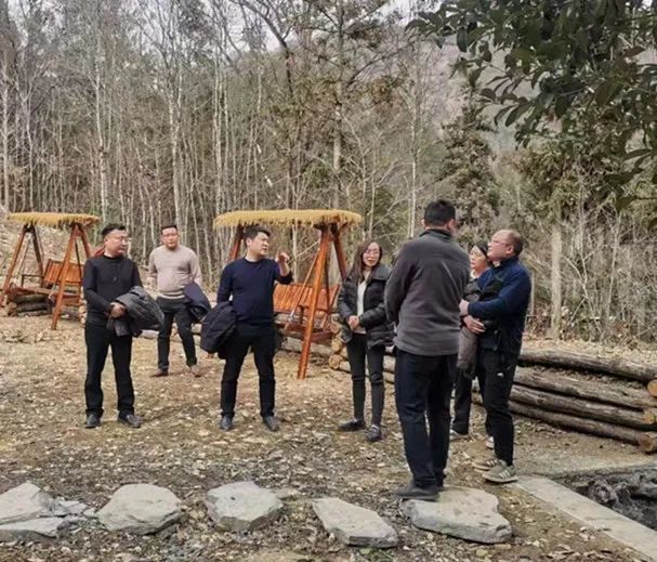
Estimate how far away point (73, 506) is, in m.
3.891
